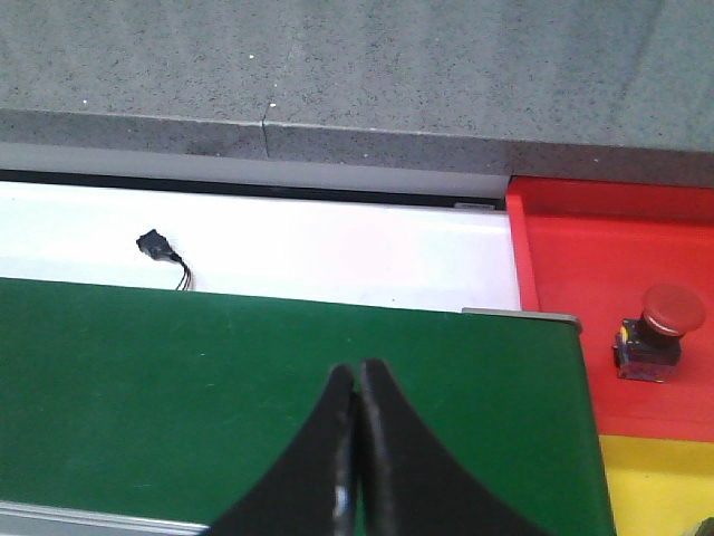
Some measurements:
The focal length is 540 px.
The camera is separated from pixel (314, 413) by 4 in.
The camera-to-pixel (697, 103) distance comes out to 19 in.
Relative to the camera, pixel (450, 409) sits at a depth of 13 in.
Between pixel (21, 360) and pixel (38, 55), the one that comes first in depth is pixel (21, 360).
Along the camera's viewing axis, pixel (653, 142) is 17 in out.
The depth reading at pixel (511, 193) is 20 in.
